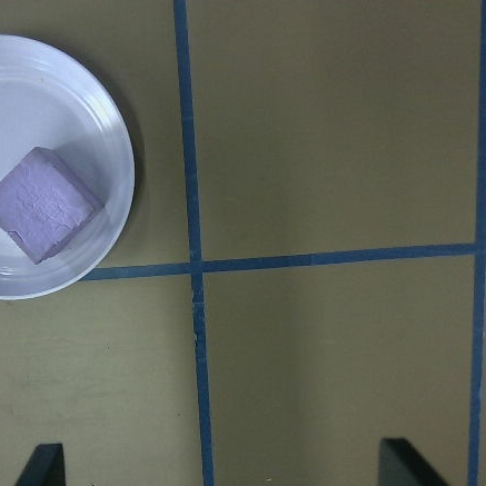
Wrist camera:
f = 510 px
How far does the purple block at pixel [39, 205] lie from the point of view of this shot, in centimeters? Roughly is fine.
36

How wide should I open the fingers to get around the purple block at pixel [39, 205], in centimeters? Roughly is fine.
6

